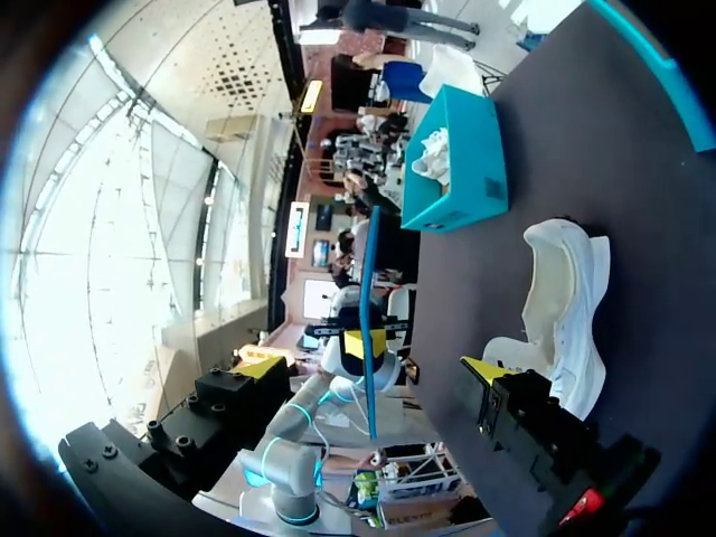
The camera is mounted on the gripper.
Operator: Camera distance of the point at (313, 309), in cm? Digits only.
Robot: 719.6
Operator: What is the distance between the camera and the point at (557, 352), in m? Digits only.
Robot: 0.175
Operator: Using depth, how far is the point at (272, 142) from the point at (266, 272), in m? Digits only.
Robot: 4.145
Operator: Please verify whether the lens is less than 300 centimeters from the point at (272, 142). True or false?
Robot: False.
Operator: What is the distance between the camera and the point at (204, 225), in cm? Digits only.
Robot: 478.8
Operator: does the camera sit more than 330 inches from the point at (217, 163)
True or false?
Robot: False.
